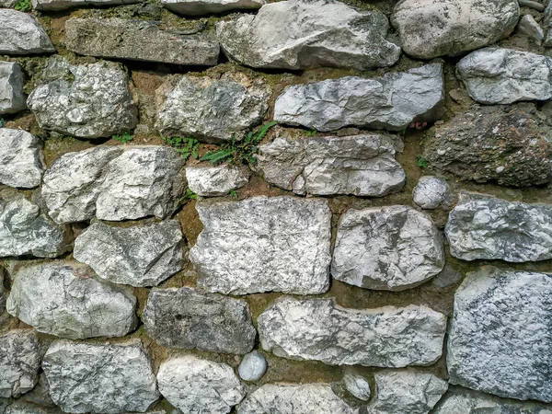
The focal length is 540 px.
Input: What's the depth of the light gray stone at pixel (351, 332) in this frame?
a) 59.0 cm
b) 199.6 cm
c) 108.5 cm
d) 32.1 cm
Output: c) 108.5 cm
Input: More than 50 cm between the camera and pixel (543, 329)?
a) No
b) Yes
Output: b) Yes
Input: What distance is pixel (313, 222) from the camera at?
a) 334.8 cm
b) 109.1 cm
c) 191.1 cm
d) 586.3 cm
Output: b) 109.1 cm
